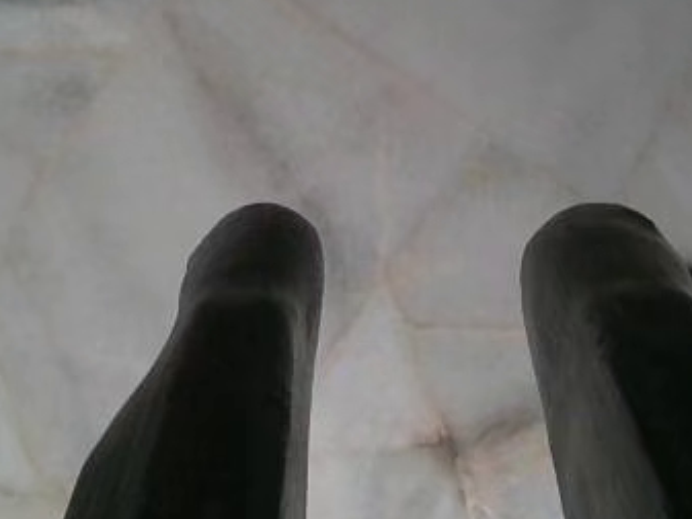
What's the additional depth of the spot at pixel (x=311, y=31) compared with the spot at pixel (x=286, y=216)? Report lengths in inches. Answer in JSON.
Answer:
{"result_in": 21.2}
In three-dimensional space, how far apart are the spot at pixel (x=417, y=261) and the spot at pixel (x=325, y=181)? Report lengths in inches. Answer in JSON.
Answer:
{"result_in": 3.7}
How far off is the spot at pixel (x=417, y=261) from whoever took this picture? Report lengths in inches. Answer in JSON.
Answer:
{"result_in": 25.0}
